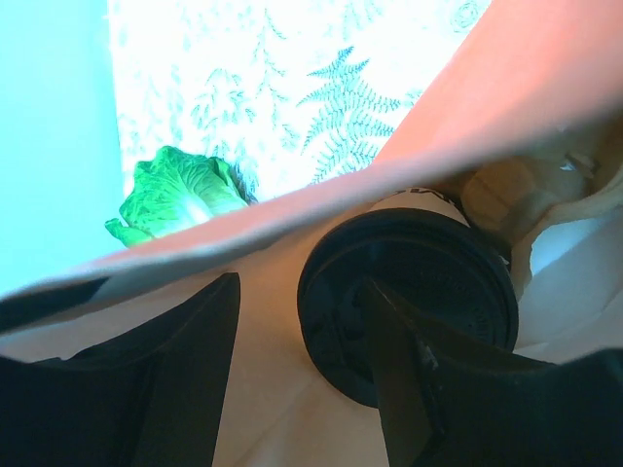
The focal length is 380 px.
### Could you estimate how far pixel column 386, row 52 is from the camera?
~0.283 m

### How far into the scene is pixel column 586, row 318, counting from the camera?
~0.210 m

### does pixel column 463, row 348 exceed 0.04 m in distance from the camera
yes

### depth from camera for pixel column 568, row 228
~0.208 m

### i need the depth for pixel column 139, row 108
~0.496 m

